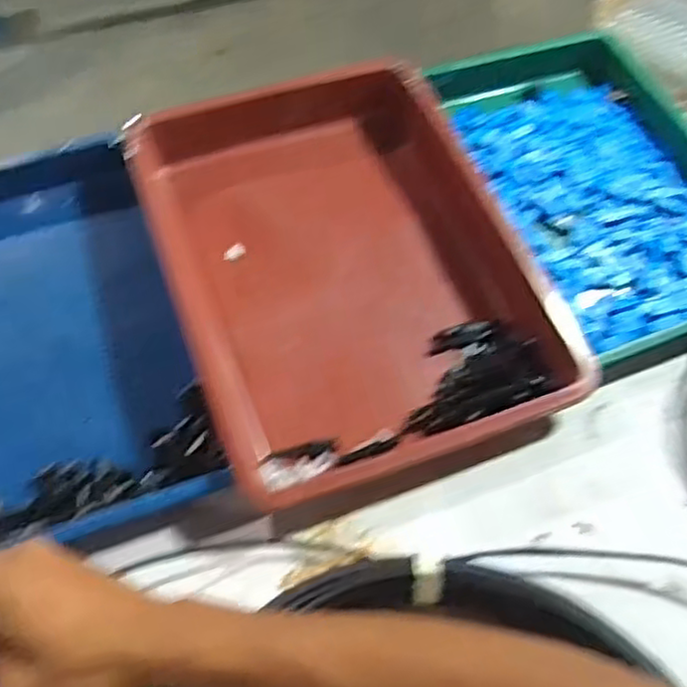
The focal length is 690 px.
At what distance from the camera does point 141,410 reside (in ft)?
1.69

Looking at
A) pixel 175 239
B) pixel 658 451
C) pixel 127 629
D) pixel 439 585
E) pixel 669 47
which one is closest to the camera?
pixel 127 629

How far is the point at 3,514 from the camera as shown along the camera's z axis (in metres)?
0.46

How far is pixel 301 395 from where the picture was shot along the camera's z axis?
0.52 m

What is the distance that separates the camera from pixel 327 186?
22.78 inches

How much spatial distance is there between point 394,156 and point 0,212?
35.3cm

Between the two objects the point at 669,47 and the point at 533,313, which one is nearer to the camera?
the point at 533,313

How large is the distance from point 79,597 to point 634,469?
36.5 centimetres

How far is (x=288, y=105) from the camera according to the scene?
0.67 m

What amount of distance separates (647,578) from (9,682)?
353mm

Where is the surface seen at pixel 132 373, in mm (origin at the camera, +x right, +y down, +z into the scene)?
(-164, 23, 527)

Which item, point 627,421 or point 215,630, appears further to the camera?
point 627,421

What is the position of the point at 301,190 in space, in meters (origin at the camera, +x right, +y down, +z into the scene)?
(-0.036, -0.130, 0.577)

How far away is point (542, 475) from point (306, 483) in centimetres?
16.2

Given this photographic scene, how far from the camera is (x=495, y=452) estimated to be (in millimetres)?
502

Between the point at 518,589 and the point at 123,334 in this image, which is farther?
the point at 123,334

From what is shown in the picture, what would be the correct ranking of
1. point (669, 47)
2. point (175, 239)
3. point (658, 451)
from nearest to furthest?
point (658, 451)
point (175, 239)
point (669, 47)

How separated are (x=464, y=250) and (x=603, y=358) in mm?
140

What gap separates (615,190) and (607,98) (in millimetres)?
108

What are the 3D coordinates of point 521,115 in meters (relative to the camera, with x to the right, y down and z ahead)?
(0.168, -0.217, 0.657)

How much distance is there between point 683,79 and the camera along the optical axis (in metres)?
0.68

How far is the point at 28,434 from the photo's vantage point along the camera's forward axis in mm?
497

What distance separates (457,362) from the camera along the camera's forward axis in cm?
54.3
